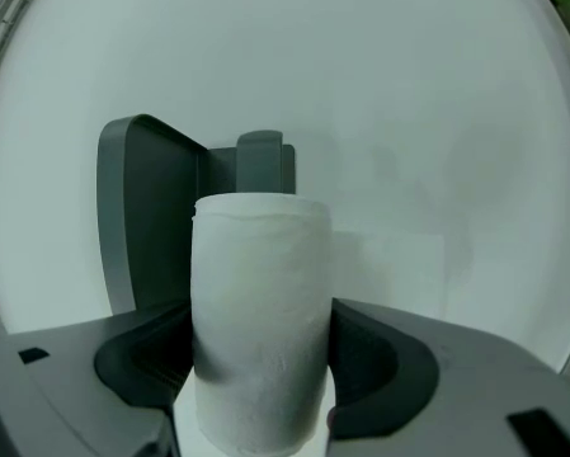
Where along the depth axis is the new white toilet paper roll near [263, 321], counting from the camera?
2.7 in
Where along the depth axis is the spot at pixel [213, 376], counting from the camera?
2.8 in
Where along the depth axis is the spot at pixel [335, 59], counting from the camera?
5.8 in
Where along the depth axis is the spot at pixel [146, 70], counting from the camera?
5.6 in
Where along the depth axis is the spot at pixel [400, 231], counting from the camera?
7.0 in
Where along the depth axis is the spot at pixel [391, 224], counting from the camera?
6.9 in
